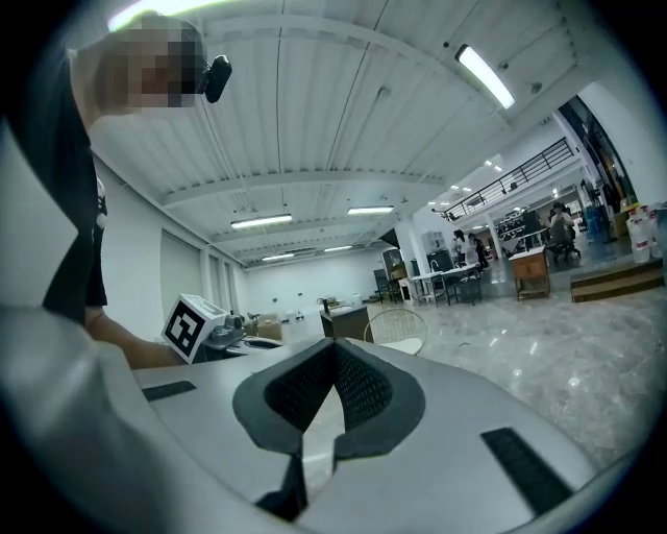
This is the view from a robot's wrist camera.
What is the distance between the camera and pixel (386, 180)? (Unit: cm)
About 270 cm.
How far off is pixel (450, 234) from whoever took this picture? (Unit: cm)
About 471 cm.
what's the gap in depth from pixel (448, 298) to pixel (426, 239)
(Unit: cm)
About 119 cm.
What distance separates pixel (375, 288) from the camera? (Unit: cm)
About 498 cm.
Report the depth value at pixel (231, 304). (Unit: cm)
About 437 cm.
how far away is pixel (375, 288) from pixel (426, 239)
(Unit: cm)
About 226 cm.
Could you tell me how far apart pixel (448, 298) and pixel (450, 234) really are? (Unit: cm)
About 265 cm.
How much distance lies between pixel (264, 306) and pixel (386, 180), point to point? (Unit: cm)
About 466 cm.
